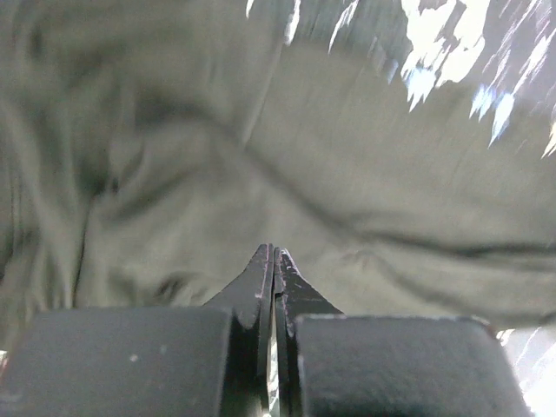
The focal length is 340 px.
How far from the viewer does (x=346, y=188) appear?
0.792ft

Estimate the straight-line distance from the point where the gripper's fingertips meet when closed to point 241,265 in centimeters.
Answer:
10.3

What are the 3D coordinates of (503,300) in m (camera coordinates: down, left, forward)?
(0.094, -0.238, 0.355)

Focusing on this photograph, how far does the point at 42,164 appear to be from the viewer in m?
0.18

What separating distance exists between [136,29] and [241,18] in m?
0.05

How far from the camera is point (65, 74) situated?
0.17 meters

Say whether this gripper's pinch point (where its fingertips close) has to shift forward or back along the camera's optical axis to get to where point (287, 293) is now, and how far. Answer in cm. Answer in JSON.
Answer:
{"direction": "back", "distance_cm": 5.5}

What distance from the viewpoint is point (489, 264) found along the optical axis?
0.32m

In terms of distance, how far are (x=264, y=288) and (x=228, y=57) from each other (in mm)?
140

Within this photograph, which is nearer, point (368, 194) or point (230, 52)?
point (230, 52)

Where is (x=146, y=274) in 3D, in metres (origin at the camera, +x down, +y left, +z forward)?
(0.043, 0.091, 0.230)

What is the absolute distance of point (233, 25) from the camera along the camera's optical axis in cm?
17.9

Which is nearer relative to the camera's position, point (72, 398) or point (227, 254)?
point (72, 398)

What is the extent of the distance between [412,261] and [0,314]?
11.99 inches

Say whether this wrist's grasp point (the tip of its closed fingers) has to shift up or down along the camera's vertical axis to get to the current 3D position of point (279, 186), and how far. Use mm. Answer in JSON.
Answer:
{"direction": "up", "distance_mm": 36}

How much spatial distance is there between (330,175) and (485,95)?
0.13 metres

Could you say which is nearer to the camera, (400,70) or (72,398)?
(72,398)

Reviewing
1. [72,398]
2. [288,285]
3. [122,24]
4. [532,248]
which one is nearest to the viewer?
[72,398]

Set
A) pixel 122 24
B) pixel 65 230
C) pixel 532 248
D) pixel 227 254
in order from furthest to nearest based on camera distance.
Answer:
pixel 532 248
pixel 227 254
pixel 65 230
pixel 122 24

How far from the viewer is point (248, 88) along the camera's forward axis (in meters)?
0.20

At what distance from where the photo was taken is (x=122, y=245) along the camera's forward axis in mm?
216

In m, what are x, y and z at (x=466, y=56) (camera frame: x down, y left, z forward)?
(-0.103, -0.124, 0.223)

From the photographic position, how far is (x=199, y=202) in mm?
217

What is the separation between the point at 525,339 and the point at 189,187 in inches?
17.15

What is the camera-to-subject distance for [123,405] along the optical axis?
0.095 feet

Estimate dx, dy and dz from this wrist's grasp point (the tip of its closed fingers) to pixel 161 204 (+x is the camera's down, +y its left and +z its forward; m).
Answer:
(-0.024, 0.072, 0.061)

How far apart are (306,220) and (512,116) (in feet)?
0.58
